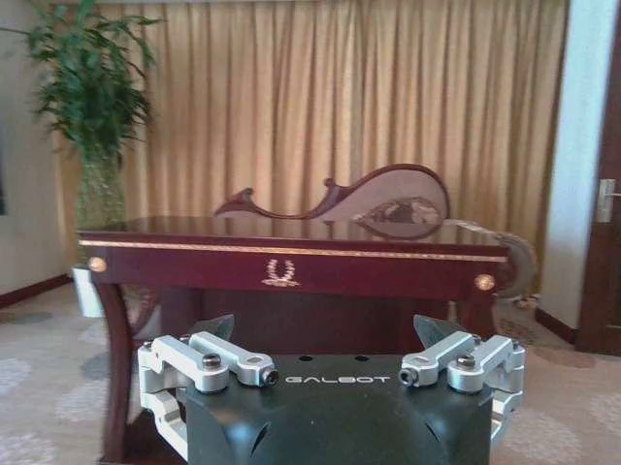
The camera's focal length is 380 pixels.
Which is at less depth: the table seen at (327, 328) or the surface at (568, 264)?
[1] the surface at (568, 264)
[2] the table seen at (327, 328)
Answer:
2
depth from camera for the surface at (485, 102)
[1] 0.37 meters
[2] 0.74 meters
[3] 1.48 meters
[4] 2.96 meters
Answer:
4
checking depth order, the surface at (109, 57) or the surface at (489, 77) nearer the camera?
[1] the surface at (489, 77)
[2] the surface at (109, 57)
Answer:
2
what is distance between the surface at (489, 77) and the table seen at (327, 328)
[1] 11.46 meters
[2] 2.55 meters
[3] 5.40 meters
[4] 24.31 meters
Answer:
2
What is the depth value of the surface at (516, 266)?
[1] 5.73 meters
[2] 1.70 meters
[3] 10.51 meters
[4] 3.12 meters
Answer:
2
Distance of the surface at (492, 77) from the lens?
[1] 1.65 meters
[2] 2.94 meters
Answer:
2
